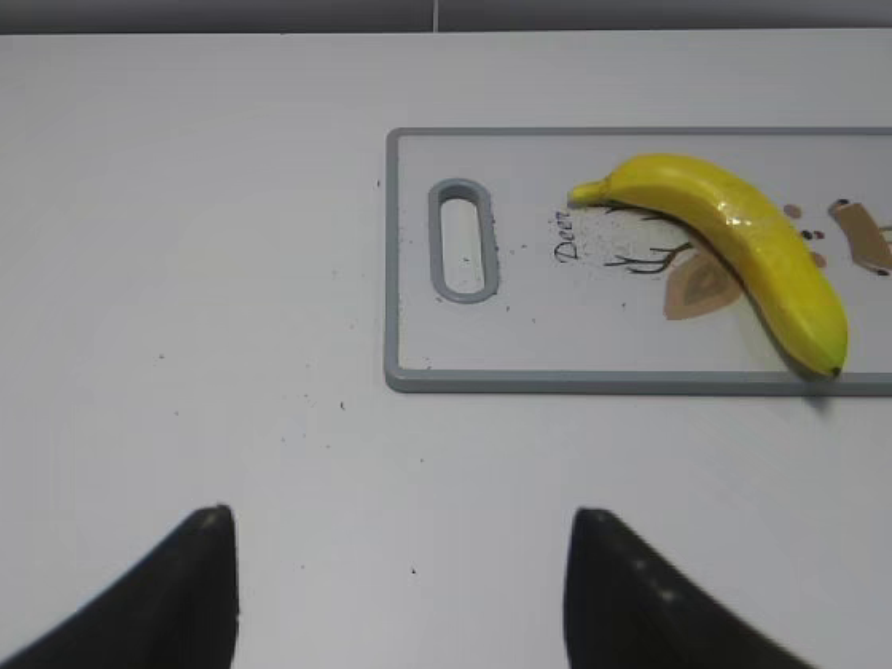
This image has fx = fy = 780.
To be level with the cutting board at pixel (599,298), the gripper must still advance 336 mm.
From the hand's current position, the cutting board is to the right.
